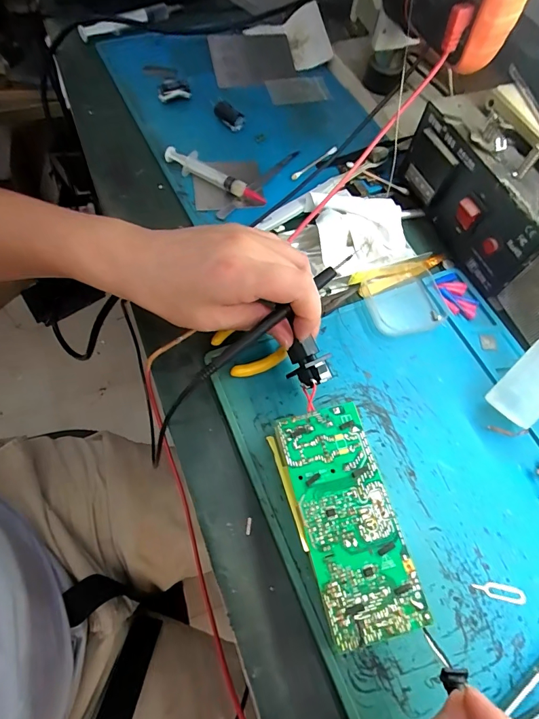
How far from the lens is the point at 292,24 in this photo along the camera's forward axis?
483 millimetres

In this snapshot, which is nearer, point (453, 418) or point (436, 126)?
point (453, 418)

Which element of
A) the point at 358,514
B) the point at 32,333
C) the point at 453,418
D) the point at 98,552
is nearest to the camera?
the point at 358,514

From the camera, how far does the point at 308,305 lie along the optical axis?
24.1 centimetres

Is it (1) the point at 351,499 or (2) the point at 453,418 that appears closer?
(1) the point at 351,499

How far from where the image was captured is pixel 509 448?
294 millimetres

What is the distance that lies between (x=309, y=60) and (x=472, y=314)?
368 millimetres

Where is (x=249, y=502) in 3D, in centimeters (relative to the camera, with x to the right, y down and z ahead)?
(-1.3, 9.6, 26.5)

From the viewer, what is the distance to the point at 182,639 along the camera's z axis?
18.38 inches

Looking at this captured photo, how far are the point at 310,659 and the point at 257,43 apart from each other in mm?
618

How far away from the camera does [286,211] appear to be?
1.220ft

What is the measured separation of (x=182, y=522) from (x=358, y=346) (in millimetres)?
276

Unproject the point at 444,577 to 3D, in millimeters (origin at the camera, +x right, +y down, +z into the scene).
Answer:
(112, 139, 253)

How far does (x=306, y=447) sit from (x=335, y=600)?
8.7 centimetres

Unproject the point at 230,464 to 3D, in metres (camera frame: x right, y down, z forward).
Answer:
(-0.027, 0.073, 0.276)

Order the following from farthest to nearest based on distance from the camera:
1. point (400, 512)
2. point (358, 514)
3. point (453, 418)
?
point (453, 418) > point (400, 512) > point (358, 514)

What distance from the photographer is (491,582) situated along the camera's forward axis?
0.827 feet

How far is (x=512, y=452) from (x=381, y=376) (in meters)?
0.11

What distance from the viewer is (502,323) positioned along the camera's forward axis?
0.34 metres

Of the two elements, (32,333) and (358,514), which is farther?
(32,333)

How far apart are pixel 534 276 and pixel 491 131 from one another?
0.381ft

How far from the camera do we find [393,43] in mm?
387

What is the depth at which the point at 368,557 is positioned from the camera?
232 mm
